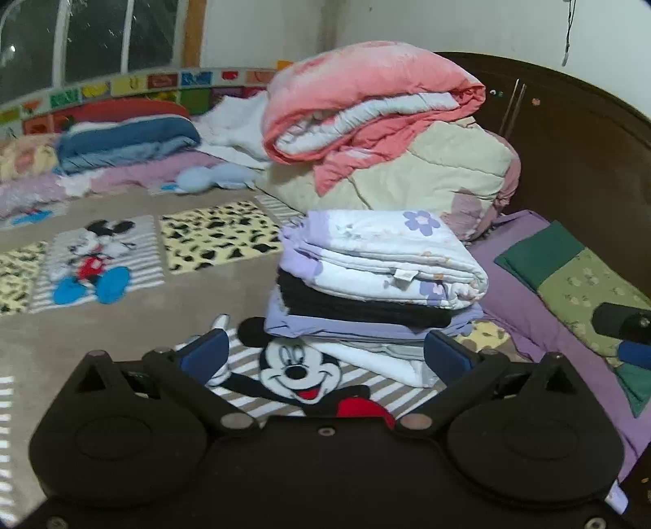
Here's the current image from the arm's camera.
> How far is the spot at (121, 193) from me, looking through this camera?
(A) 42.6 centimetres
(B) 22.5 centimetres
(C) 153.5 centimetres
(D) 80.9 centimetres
D
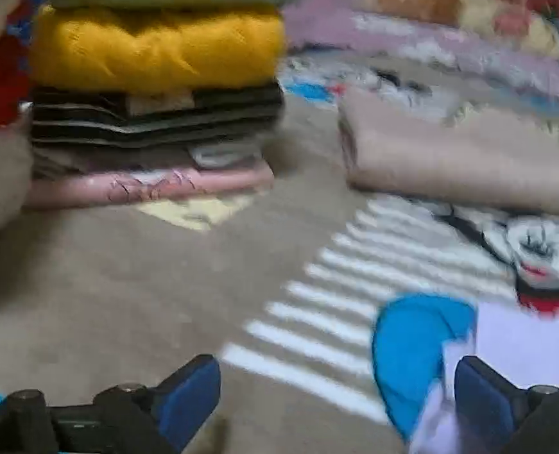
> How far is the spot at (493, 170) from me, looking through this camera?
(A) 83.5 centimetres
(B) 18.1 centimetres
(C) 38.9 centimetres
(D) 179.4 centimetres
C
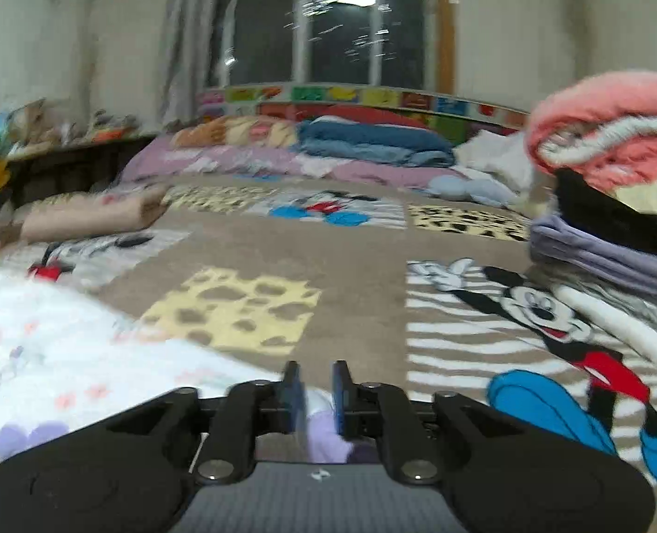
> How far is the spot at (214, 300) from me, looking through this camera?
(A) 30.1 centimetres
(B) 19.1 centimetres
A
